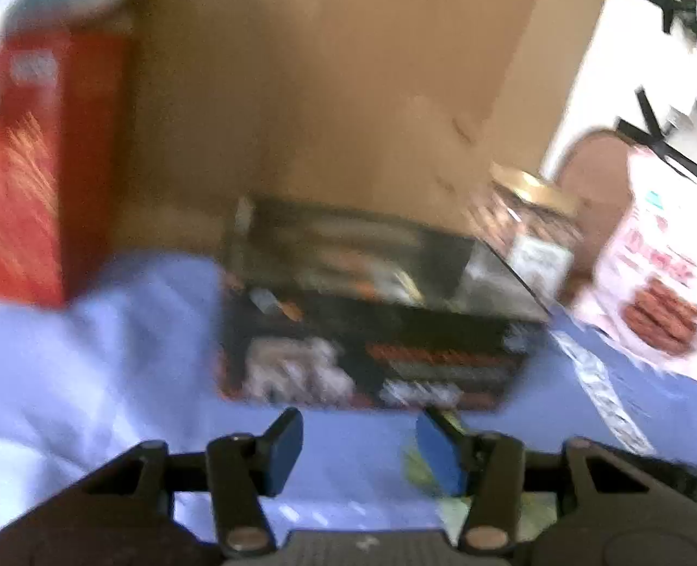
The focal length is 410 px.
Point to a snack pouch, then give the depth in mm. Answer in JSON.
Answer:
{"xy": [671, 275], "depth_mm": 347}

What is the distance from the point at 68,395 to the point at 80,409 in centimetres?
1.4

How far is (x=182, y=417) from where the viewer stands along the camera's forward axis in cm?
20.3

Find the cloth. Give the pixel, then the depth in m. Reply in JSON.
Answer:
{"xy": [84, 384], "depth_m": 0.196}

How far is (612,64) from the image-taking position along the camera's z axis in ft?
1.069

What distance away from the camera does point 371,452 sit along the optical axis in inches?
8.62

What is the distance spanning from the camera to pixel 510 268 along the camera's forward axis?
0.977 ft

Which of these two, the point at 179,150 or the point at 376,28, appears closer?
the point at 376,28

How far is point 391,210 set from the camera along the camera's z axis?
15.77 inches

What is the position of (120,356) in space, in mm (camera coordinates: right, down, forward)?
(-143, 42, 220)

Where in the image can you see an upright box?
(13, 166)

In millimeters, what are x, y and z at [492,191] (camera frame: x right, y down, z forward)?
(131, -86, 351)

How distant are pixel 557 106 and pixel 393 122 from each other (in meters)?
0.178

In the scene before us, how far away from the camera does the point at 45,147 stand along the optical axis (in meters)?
0.189

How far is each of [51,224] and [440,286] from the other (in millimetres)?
276

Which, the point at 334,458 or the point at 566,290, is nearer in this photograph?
the point at 334,458

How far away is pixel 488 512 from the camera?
6.1cm

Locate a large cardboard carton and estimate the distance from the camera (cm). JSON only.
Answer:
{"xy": [334, 85], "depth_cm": 32.1}

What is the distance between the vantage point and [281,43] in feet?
0.960

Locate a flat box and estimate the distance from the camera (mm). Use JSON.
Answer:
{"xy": [378, 352], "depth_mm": 222}

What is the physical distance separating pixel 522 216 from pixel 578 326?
184 millimetres

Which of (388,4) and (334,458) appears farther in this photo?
(388,4)

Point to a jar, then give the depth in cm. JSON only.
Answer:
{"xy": [536, 232], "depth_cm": 32.1}
